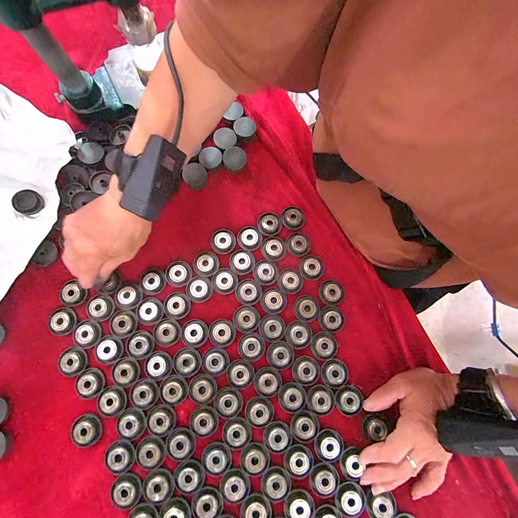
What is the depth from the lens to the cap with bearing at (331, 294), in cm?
32.8
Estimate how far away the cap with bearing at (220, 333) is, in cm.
31.2
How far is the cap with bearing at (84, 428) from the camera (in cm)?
28.8
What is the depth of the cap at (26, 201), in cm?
33.0
